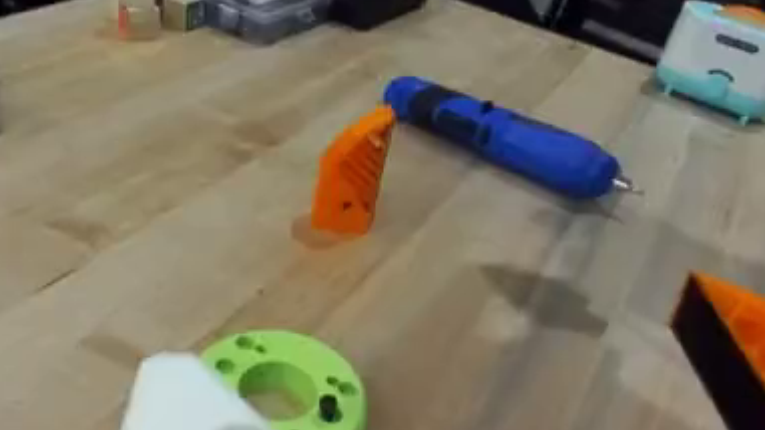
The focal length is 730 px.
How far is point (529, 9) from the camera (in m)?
2.00
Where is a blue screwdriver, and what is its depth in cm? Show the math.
Location: (541, 151)
Edges: (384, 94), (638, 189)
Apparent span = √((638 − 384)² + (189 − 94)²) = 271 px
Actual span ≈ 22.3 cm
Distance from the camera = focal length × actual span / apparent span = 730 × 22.3 / 271 = 60.1 cm
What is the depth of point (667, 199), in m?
0.61
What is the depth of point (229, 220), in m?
0.48
